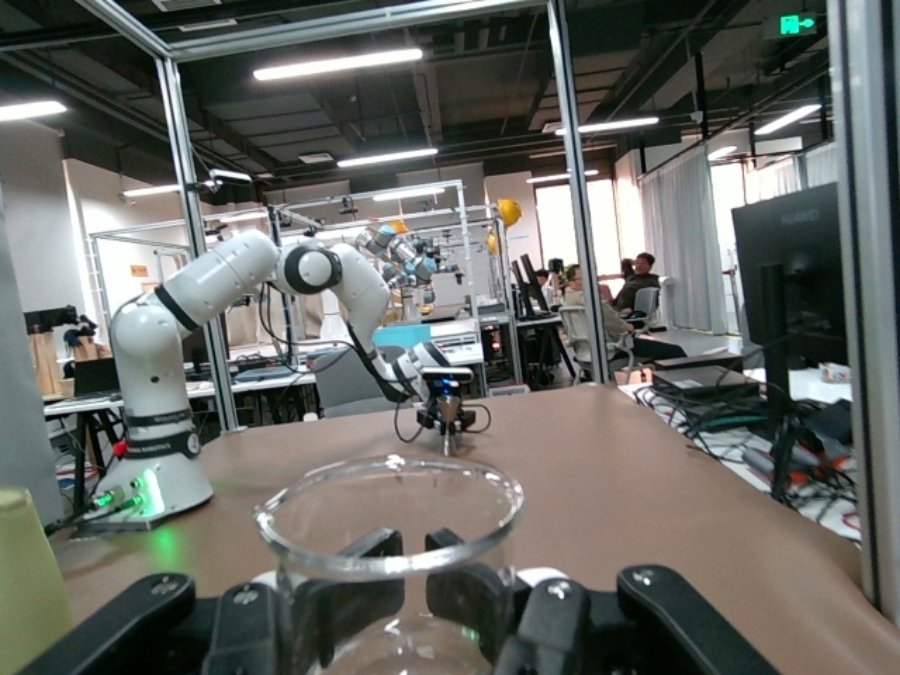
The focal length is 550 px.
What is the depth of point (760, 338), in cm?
118.4
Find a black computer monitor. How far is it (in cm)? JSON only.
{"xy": [792, 231], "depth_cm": 100.2}
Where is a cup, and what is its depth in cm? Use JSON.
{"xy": [395, 575], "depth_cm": 9.8}
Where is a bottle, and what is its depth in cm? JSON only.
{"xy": [35, 615], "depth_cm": 44.2}
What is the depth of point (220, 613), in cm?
10.3
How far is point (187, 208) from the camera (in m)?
1.658
